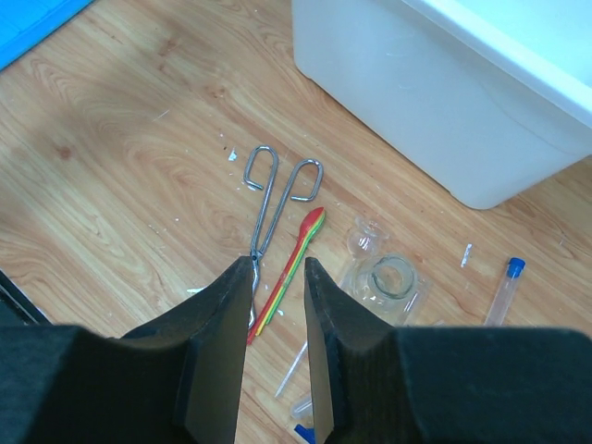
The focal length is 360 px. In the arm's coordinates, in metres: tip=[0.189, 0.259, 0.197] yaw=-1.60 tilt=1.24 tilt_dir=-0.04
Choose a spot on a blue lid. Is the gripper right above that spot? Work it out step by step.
Blue lid: pixel (516, 264)
Spot straight below the gripper: (276, 318)
Gap right in the picture ≈ 0.225 m
Gap up in the picture ≈ 0.049 m
Picture right, in the arm's axes = (cos(yaw), sin(yaw)) = (cos(-1.60), sin(-1.60)) = (-0.029, -1.000)
Picture up, in the arm's axes = (-sin(yaw), cos(yaw)) = (1.000, -0.029)
Move = gap right × picture right + gap up × picture up = 0.225 × (-0.029, -1.000) + 0.049 × (1.000, -0.029) = (0.042, -0.226) m
Target = tip + move = (0.189, 0.259) + (0.042, -0.226) = (0.231, 0.033) m
Length of the move = √(0.042² + (-0.226)²) = 0.230 m
Lined up (within 0.02 m)? 0.230 ≥ 0.02, so no
